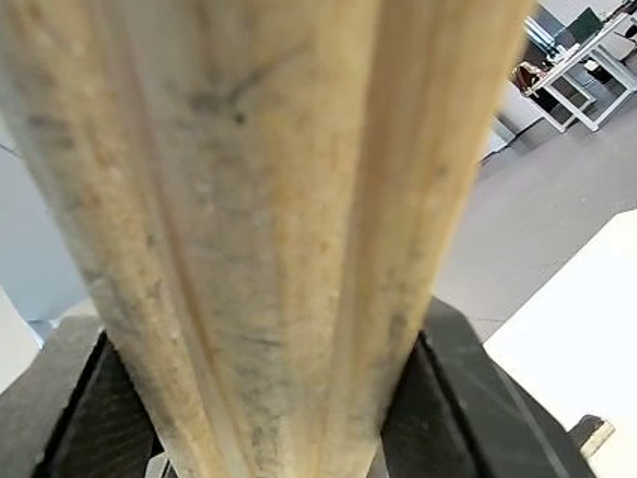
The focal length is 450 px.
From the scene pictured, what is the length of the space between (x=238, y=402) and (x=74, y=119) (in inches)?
1.82

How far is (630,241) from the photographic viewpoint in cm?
63.4

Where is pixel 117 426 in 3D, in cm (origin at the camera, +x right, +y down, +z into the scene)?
(-2.9, 2.8, 6.3)

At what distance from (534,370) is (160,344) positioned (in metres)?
0.577

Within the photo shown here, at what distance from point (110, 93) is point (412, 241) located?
0.036 meters

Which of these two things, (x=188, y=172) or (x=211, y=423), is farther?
(x=211, y=423)

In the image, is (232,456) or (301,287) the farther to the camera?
(232,456)

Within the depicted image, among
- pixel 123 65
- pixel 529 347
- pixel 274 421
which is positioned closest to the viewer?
pixel 123 65

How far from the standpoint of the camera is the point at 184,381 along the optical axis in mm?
65

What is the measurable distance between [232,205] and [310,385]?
32 mm

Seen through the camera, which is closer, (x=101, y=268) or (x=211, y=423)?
(x=101, y=268)

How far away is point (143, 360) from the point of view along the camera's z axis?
0.201ft

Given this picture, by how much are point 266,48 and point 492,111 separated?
0.024 metres

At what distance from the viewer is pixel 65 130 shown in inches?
1.67

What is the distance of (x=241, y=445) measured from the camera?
77 millimetres

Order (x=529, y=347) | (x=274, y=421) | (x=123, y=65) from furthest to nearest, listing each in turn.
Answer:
(x=529, y=347) → (x=274, y=421) → (x=123, y=65)

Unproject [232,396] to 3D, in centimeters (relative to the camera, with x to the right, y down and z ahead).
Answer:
(-1.3, 2.4, 6.8)

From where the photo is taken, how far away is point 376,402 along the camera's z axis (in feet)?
0.237

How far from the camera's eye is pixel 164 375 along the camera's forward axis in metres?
0.063

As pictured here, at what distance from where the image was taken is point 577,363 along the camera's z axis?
500 mm

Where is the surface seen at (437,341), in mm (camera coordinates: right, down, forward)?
(17, 15, 68)

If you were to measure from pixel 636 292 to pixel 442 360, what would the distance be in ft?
1.865

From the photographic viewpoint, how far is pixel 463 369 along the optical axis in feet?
0.211
